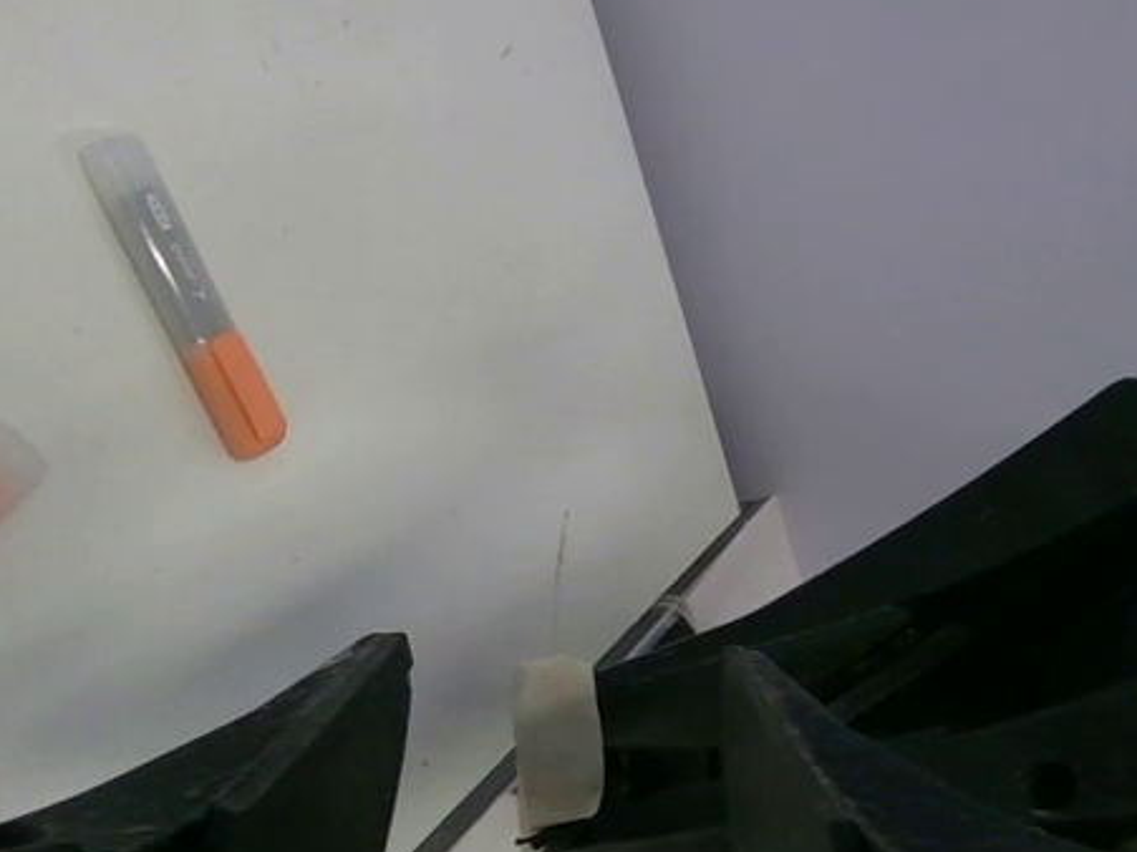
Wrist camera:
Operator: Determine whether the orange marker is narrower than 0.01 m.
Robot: no
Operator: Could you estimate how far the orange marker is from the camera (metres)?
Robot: About 0.348 m.
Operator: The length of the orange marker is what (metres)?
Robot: I'd guess 0.117 m.
